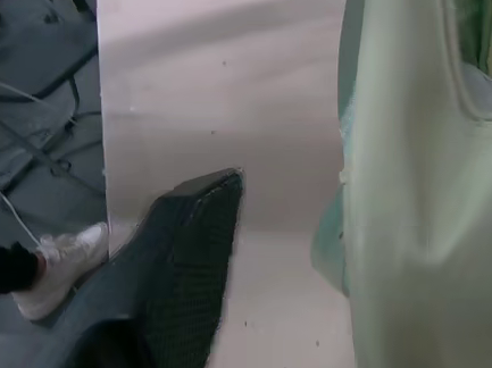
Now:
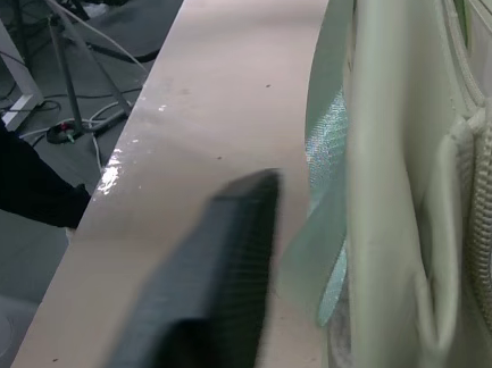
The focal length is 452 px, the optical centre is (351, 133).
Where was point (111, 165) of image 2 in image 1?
[111, 165]
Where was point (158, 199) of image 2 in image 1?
[172, 177]
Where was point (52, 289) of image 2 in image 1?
hidden
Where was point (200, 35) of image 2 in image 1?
[133, 37]
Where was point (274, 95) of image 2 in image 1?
[233, 68]
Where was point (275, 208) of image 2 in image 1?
on the gripper
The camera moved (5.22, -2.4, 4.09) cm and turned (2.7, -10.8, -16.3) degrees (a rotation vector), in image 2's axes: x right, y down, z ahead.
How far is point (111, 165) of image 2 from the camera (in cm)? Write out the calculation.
In image 1: (111, 165)
Lens distortion: small
Without the rotation = (111, 165) rotated by (-2.7, 10.8, 16.3) degrees = (208, 131)
Shift in x = 208 - 111 = 97 px
Pixels from centre = 208 - 351 = -143 px
Depth = (focal length × move right - pixels from centre × move ahead) / shift = (452 × 5.22 - (-143) × 4.09) / 97 = (2359.44 - (-584.87)) / 97 = 2944.31 / 97 = 30.4 cm
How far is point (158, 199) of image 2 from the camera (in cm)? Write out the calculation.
In image 1: (172, 177)
Lens distortion: small
Without the rotation = (172, 177) rotated by (-2.7, 10.8, 16.3) degrees = (256, 158)
Shift in x = 256 - 158 = 98 px
Pixels from centre = 256 - 351 = -95 px
Depth = (focal length × move right - pixels from centre × move ahead) / shift = (452 × 5.22 - (-95) × 4.09) / 98 = (2359.44 - (-388.55)) / 98 = 2747.99 / 98 = 28.0 cm
